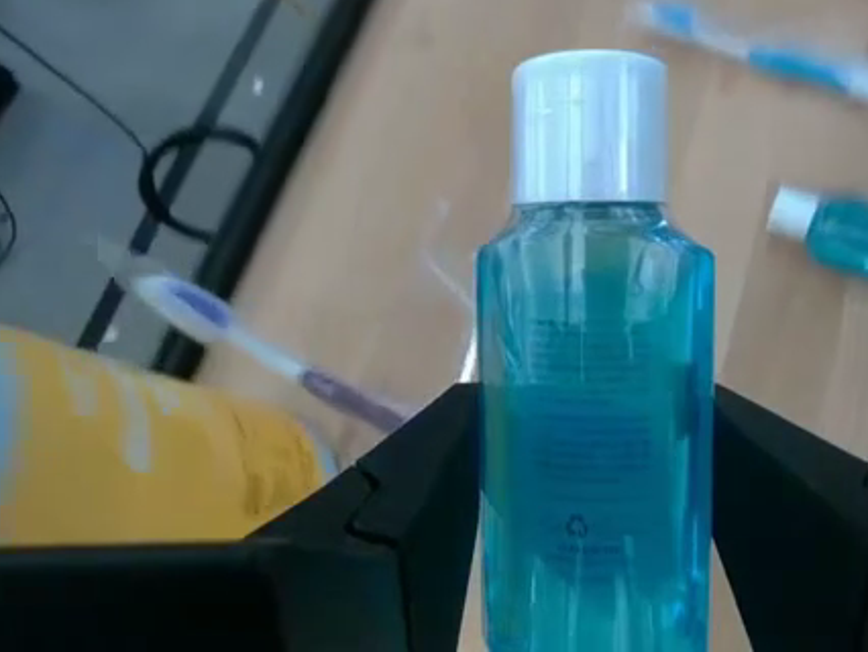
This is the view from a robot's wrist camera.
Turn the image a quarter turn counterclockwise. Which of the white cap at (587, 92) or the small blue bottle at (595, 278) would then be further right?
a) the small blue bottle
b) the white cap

a

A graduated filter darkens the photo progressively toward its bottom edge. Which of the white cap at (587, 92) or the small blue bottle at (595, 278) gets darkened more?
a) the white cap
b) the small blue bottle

b

